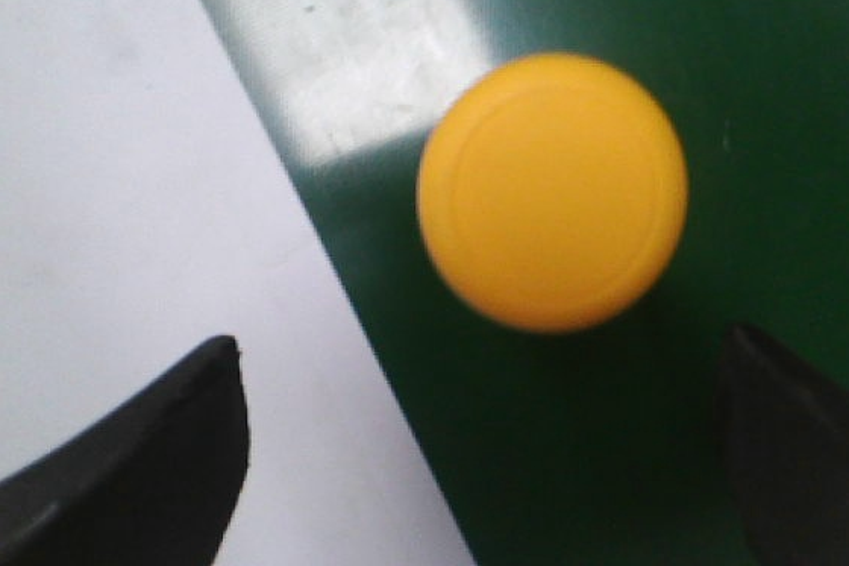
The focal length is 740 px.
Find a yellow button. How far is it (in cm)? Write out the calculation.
Position in the image: (554, 178)
Edge pixels: (457, 291), (651, 97)
Apparent span = √((651 − 457)² + (291 − 97)²) = 274 px
Physical span ≈ 3.9 cm
Distance = focal length × physical span / apparent span = 740 × 3.9 / 274 = 10.5 cm
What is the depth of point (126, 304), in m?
0.25
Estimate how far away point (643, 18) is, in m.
0.18
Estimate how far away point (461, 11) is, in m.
0.18
